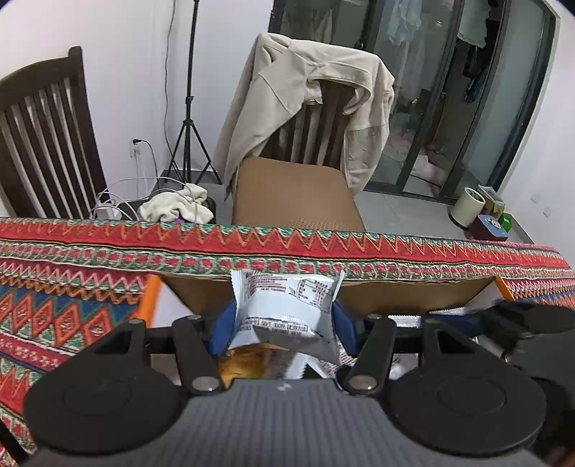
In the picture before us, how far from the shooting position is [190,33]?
0.95 meters

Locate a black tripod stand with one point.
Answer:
(189,119)

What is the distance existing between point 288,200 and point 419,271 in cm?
51.3

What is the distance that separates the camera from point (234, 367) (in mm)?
169

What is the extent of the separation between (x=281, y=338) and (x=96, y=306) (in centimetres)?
19.4

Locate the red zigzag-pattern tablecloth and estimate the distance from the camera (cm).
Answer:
(90, 252), 24.6 cm

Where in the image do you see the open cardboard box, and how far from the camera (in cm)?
(413, 296), 22.0 cm

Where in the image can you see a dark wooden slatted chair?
(40, 144)

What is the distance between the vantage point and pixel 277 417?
0.157 ft

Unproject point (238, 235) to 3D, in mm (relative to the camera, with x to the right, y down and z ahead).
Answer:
(-54, -5, 308)

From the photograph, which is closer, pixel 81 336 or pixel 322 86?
pixel 81 336

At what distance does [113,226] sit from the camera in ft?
0.92

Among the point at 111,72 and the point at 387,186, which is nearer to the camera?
the point at 111,72

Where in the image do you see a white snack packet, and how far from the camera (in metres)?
[286, 305], 0.135 metres

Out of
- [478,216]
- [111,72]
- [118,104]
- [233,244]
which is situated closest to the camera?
[233,244]

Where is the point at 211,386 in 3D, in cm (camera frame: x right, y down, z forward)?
(-1.8, 3.6, 5.8)

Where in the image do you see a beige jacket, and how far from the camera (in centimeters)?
(309, 97), 79.5 centimeters

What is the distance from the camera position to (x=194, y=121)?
4.279 feet

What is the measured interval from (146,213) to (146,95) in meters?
0.69

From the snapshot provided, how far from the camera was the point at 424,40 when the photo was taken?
1411 mm

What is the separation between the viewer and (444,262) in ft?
1.09

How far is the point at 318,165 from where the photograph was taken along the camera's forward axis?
0.97 metres

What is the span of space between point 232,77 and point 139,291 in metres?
1.35
